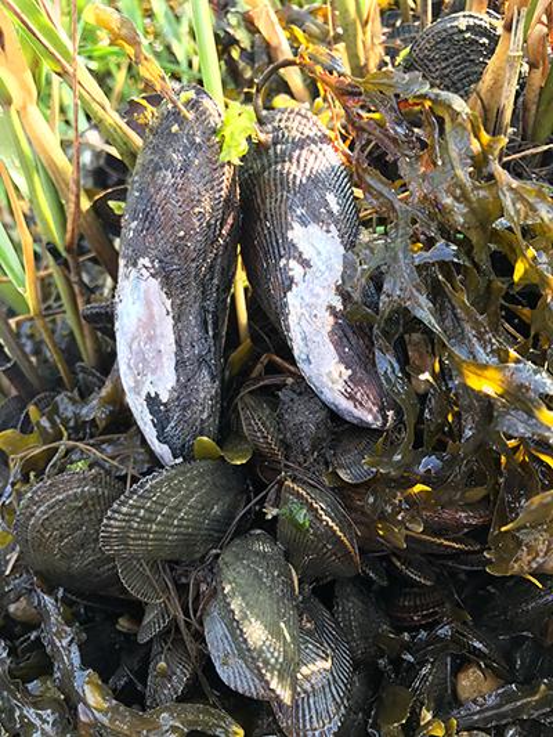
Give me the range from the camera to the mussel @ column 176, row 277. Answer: Approximately 33.1cm.
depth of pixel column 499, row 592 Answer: Approximately 33.7cm.
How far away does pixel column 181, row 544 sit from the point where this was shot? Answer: Approximately 32.6cm.
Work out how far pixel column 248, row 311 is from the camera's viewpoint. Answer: Approximately 36.4cm.
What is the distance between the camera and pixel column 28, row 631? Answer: Approximately 36.8cm.
